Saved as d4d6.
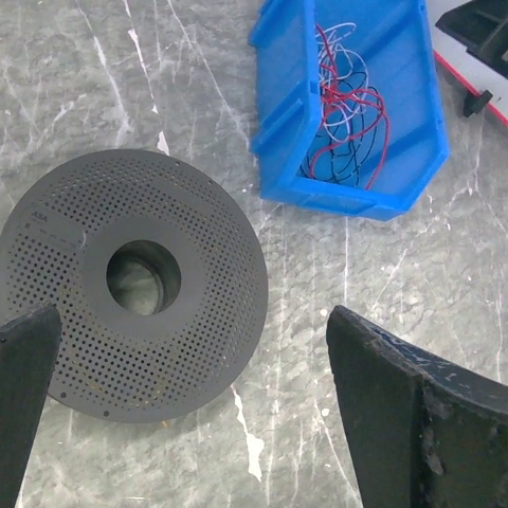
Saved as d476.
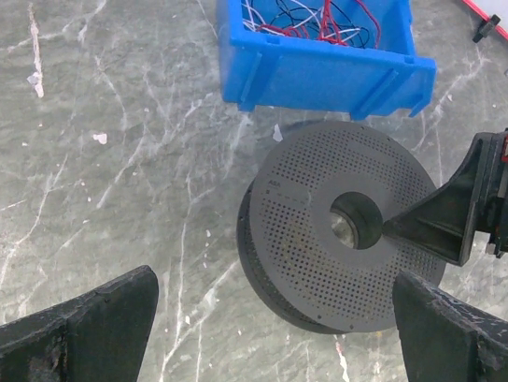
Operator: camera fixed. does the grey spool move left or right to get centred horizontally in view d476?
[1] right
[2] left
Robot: 2
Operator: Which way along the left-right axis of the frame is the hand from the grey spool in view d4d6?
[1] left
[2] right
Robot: 2
